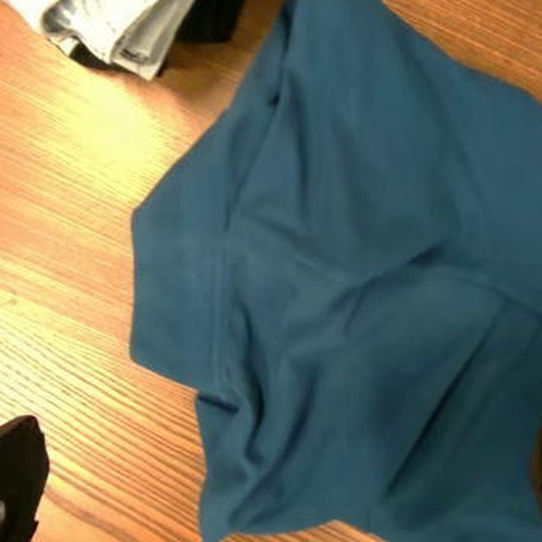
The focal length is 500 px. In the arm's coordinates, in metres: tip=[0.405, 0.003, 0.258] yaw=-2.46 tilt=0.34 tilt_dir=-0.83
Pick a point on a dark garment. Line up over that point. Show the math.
Dark garment: pixel (440, 271)
Spot straight below the gripper: (299, 267)
Offset right in the picture ≈ 0.102 m
Offset up in the picture ≈ -0.001 m
Picture right, in the arm's axes = (cos(yaw), sin(yaw)) = (cos(-2.46), sin(-2.46)) = (-0.777, -0.630)
Picture up, in the arm's axes = (-sin(yaw), cos(yaw)) = (0.630, -0.777)
Move = offset right × picture right + offset up × picture up = 0.102 × (-0.777, -0.630) + (-0.001) × (0.630, -0.777) = (-0.080, -0.063) m
New position = tip + move = (0.405, 0.003) + (-0.080, -0.063) = (0.325, -0.060) m
Distance to move = √((-0.080)² + (-0.063)²) = 0.102 m
Lined up before the move (within 0.02 m)? 0.102 ≥ 0.02, so no
